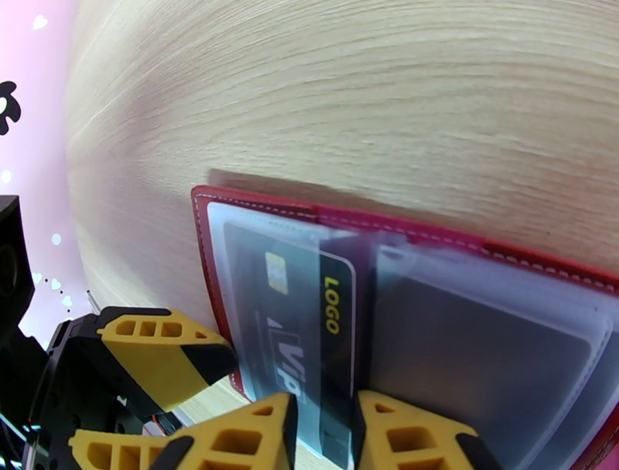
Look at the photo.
foreground pick, pixel (x=370, y=321) vs pixel (x=517, y=174) = pixel (x=517, y=174)
range to pixel (x=449, y=177) (centimetres) = 6.5
pixel (x=455, y=145)-pixel (x=323, y=285) closer to camera = pixel (x=455, y=145)
depth to pixel (x=482, y=195) (centimetres) = 6.1
pixel (x=480, y=413) depth from viewpoint (centimetres) = 6.8
